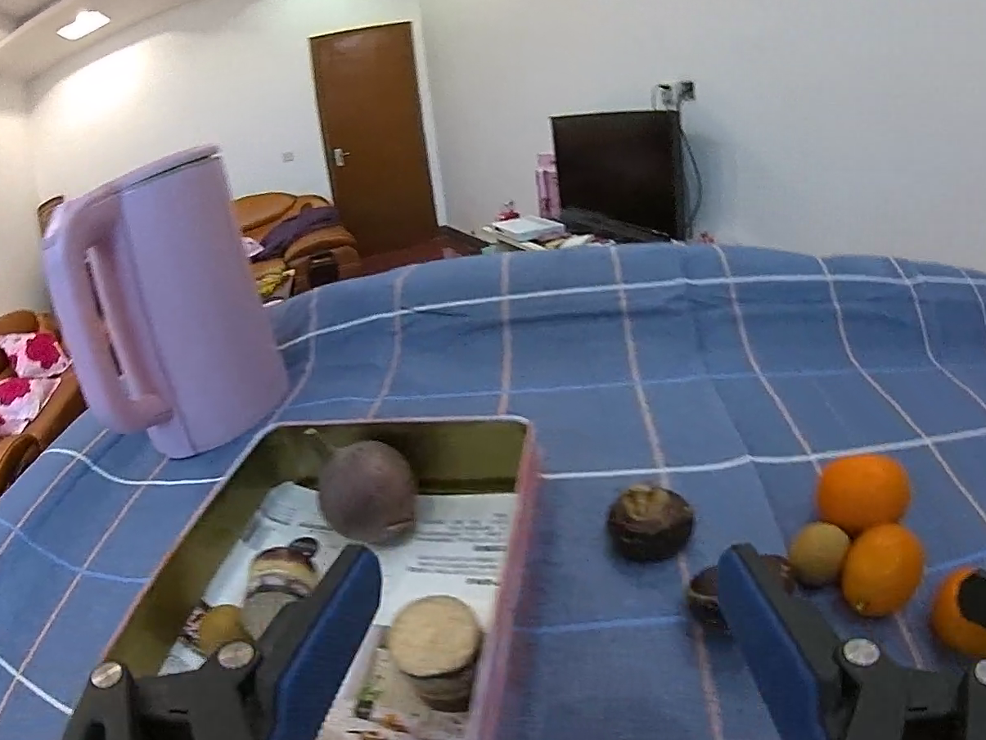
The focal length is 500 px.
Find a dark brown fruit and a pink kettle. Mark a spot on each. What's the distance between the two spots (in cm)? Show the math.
Dark brown fruit: at (649, 521), depth ~ 20.4 cm
Pink kettle: at (167, 332), depth ~ 26.7 cm
Gap in the image plane ~ 31.8 cm
Depth gap = 26.7 - 20.4 = 6.3 cm
Total distance = sqrt(gap in the image plane**2 + depth gap**2) = sqrt(31.8**2 + 6.3**2) = 32.4 cm
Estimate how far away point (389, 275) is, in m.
0.41
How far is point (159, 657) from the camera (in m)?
0.15
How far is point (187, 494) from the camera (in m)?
0.27
